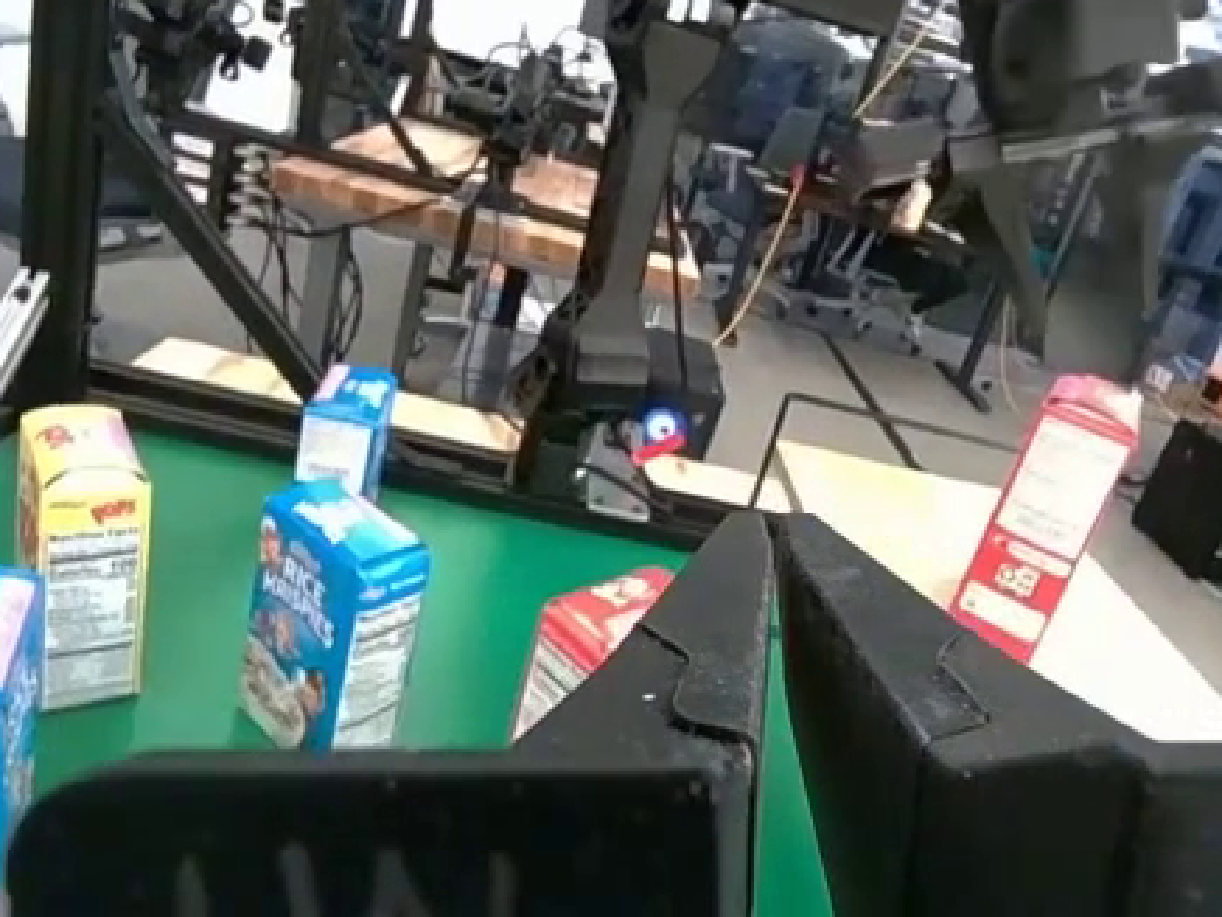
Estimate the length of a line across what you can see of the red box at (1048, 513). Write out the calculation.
Real span ≈ 4.0 cm
Endpoints: (1005, 493), (1091, 533)
Apparent span = √((1091 − 1005)² + (533 − 493)²) = 95 px
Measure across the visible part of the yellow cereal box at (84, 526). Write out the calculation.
Real span ≈ 13.9 cm
Endpoints: (84, 405), (84, 702)
Apparent span = 702 − 405 = 297 px
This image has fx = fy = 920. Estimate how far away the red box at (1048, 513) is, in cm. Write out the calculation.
Distance = focal length × real span / apparent span = 920 × 4.0 / 95 = 38.7 cm
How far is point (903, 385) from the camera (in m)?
4.281
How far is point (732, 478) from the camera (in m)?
0.885
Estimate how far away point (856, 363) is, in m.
4.419
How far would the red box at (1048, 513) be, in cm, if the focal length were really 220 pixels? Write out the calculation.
Distance = focal length × real span / apparent span = 220 × 4.0 / 95 = 9.3 cm
